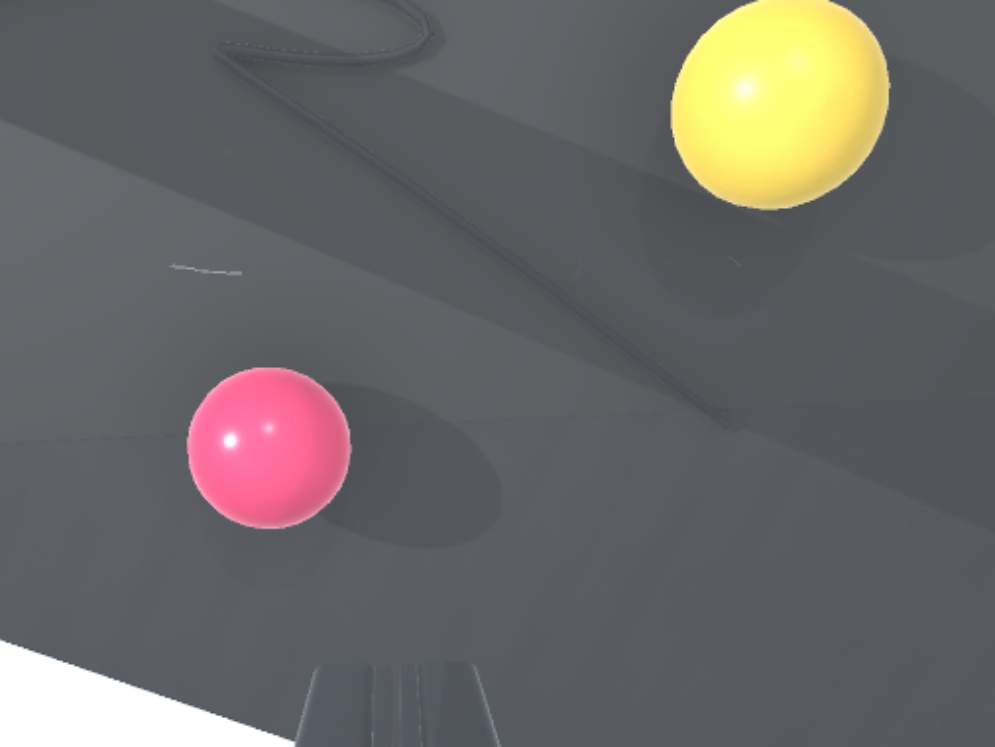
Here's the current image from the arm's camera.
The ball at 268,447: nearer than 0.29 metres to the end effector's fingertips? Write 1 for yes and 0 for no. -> 1
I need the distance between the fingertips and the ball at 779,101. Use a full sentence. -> The Euclidean distance from the gripper fingertips to the ball at 779,101 is 0.207 metres.
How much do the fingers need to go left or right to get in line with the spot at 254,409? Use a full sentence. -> Relative to the jaws, the side-to-side position of the spot at 254,409 is 0.039 metres to the left.
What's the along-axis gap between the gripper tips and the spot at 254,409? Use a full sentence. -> Along the tool axis, the spot at 254,409 sits beyond the tool tip by 0.182 metres.
